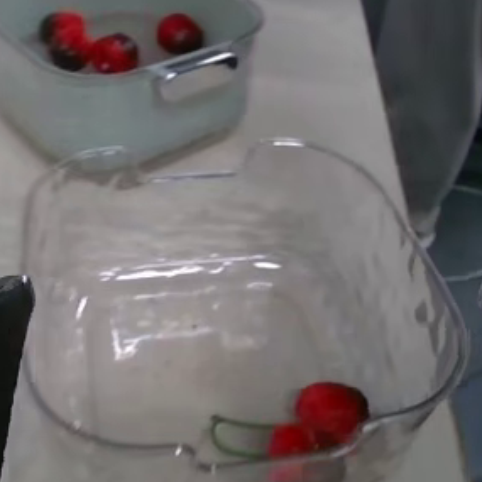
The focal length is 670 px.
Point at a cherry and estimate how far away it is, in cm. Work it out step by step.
Pixel: (181, 36)
Edge pixels: (158, 33), (203, 33)
Span in pixels = 203 - 158 = 45 px
Actual span ≈ 3.1 cm
Distance from the camera = focal length × actual span / span in pixels = 670 × 3.1 / 45 = 46.2 cm
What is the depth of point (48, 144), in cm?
38.4
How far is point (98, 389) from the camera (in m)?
0.29
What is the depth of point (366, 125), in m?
0.45
